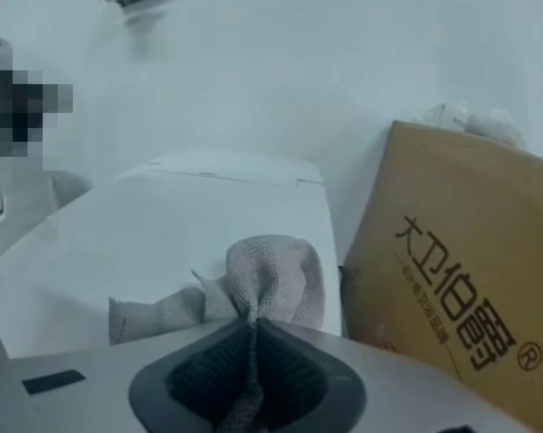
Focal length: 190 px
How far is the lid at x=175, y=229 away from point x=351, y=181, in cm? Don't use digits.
fifty-eight centimetres
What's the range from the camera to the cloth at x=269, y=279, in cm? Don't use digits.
twelve centimetres
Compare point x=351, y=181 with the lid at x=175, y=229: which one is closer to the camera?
the lid at x=175, y=229
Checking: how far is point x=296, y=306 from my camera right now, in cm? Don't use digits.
twelve centimetres
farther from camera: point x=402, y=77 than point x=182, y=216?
yes
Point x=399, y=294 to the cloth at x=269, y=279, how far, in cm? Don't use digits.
forty-two centimetres
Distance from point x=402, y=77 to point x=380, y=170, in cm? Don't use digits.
thirty centimetres
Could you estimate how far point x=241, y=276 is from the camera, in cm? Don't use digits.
eleven centimetres
